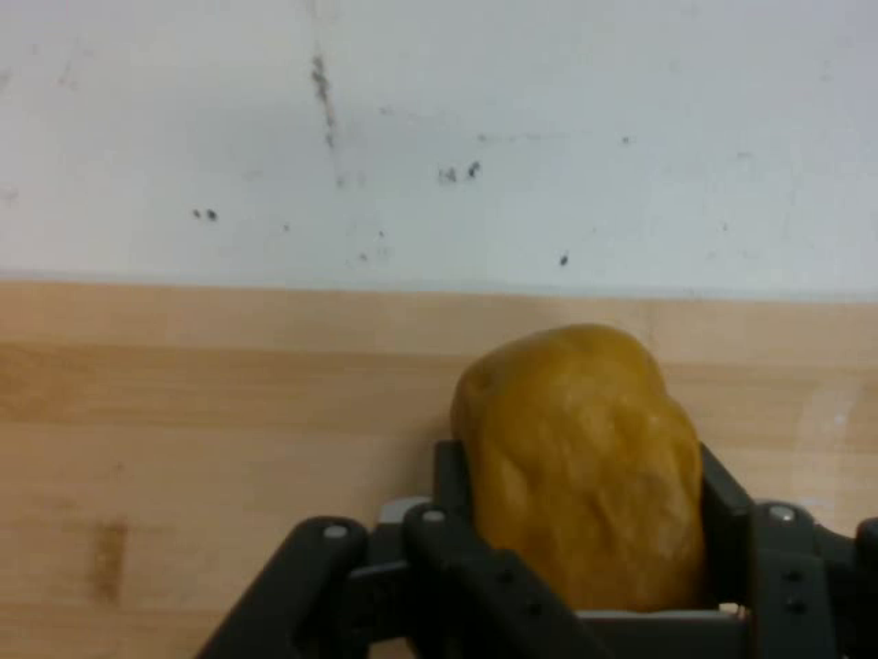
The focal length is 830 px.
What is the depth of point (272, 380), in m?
0.239
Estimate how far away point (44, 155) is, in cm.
28.8
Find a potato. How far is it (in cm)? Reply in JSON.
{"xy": [583, 460], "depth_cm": 15.0}
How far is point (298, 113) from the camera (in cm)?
29.2
